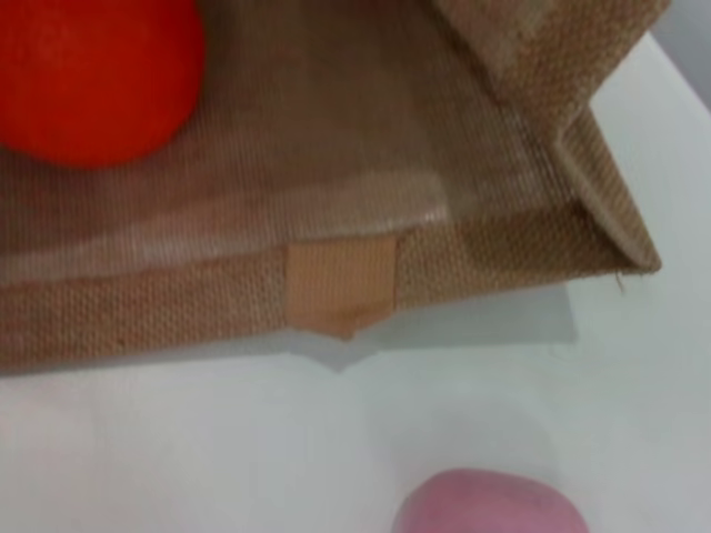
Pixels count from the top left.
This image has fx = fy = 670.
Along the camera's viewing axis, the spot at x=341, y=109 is 269 mm out.
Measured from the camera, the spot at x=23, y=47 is 203 mm away.
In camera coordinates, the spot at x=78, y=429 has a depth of 229 mm.
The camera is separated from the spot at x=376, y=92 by 272 mm.
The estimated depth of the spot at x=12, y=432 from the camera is 224 mm.
